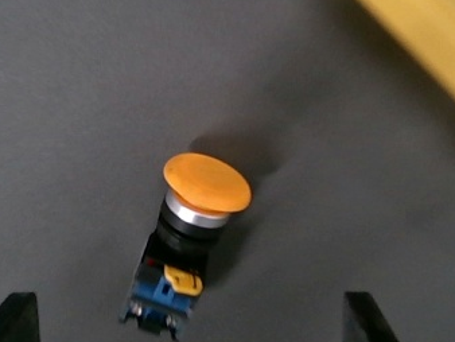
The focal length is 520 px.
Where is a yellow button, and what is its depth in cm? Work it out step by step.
Pixel: (209, 186)
Endpoints: (165, 168), (249, 200)
Apparent size = √((249 − 165)² + (200 − 168)²) = 90 px
Real size ≈ 3.7 cm
Depth = focal length × real size / apparent size = 520 × 3.7 / 90 = 21.4 cm
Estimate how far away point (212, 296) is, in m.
0.261
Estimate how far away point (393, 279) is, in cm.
25.1
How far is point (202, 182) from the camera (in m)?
0.213
